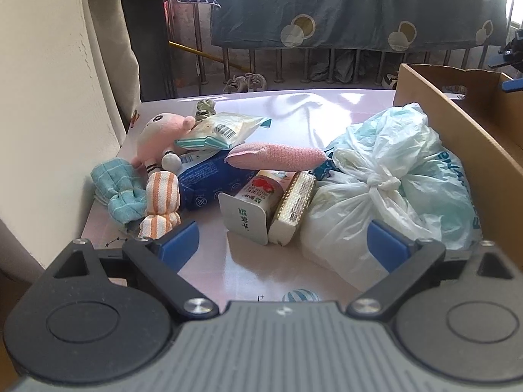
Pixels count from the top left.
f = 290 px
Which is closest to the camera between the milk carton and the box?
milk carton
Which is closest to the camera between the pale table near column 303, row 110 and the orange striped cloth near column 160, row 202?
orange striped cloth
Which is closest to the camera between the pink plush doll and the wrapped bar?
wrapped bar
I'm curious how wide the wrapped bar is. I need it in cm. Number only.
2.9
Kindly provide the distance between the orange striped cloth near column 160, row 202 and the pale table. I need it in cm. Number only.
33.4
